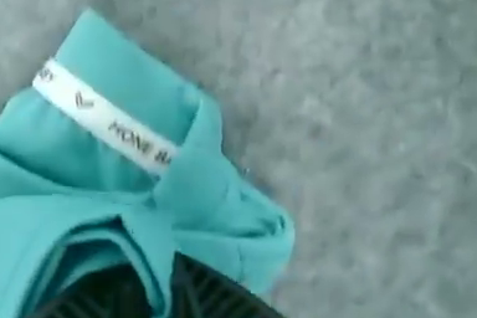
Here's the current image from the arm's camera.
- depth reading for the small white label: 152mm.
- length of the small white label: 44mm.
